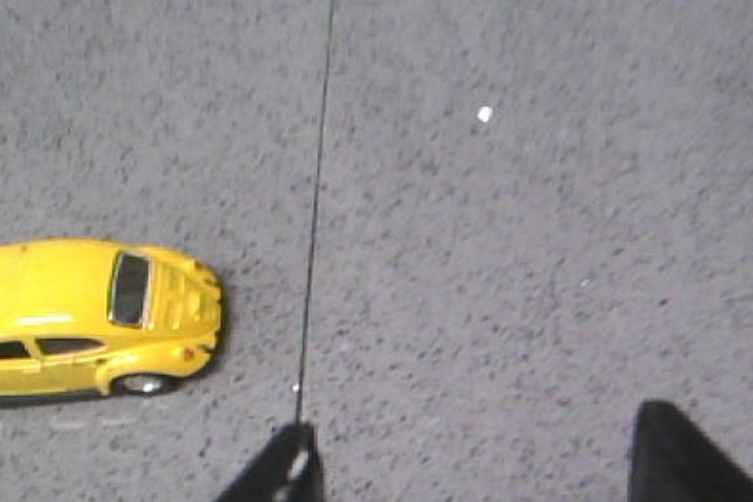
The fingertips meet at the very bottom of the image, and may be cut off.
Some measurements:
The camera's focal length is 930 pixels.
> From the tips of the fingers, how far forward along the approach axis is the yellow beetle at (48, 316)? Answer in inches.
6.2 inches forward.
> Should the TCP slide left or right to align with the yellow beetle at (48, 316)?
From what I can see, left.
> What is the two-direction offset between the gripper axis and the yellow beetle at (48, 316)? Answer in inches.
You'd move 5.1 inches left and 2.1 inches down.
